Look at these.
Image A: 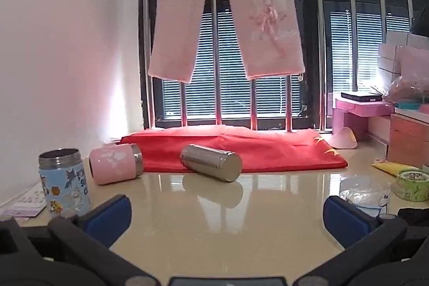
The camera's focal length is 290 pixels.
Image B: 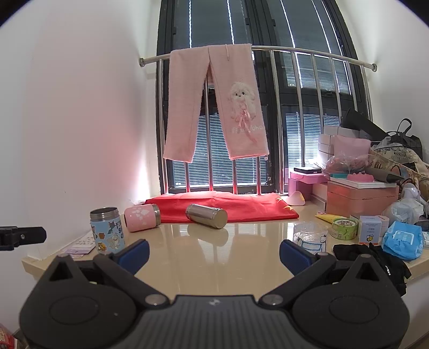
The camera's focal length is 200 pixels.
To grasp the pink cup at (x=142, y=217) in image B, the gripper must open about 0.09 m.
